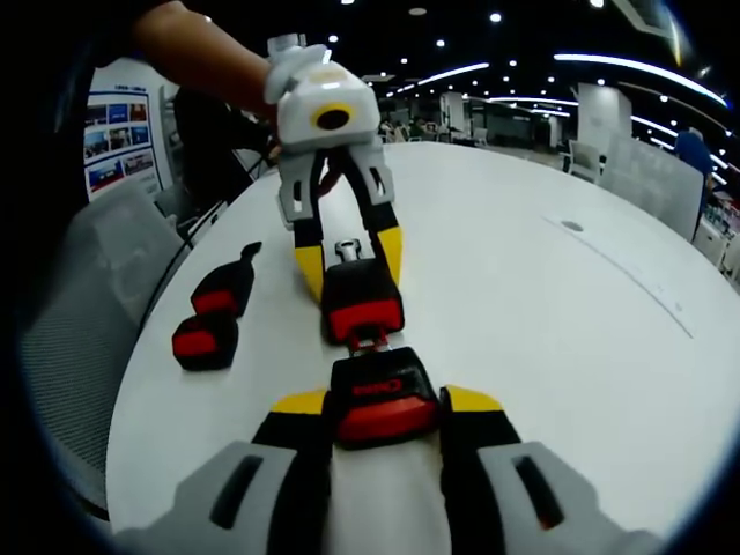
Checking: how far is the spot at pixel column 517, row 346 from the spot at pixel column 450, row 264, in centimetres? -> I'd say 10.8 centimetres.
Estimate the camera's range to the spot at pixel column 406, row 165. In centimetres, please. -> Roughly 68.4 centimetres from the viewpoint.
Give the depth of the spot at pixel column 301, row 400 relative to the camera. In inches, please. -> That's 3.5 inches.
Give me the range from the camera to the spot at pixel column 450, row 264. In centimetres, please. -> 22.9 centimetres.
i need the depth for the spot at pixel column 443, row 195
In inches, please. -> Approximately 16.1 inches.
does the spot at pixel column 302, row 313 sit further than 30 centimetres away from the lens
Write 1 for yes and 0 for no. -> 0
